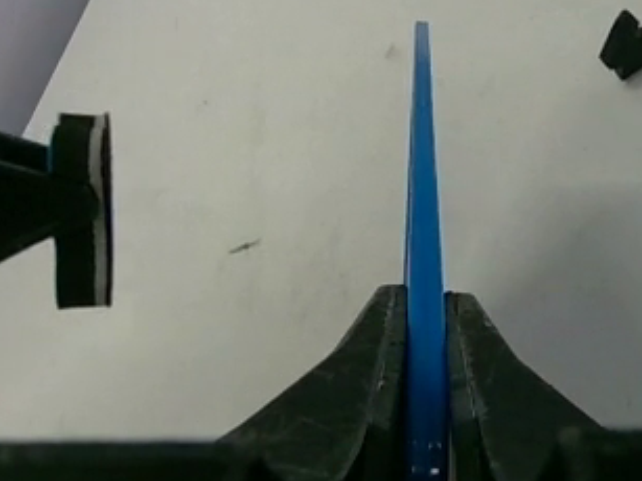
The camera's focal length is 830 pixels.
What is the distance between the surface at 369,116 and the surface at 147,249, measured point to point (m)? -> 0.211 m
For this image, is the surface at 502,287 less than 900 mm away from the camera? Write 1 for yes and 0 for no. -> 1
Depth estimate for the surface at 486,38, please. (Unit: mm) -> 519 mm
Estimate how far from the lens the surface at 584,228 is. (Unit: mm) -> 415 mm
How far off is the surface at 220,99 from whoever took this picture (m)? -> 0.685 m
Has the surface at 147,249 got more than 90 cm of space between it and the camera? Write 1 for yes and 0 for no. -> 0
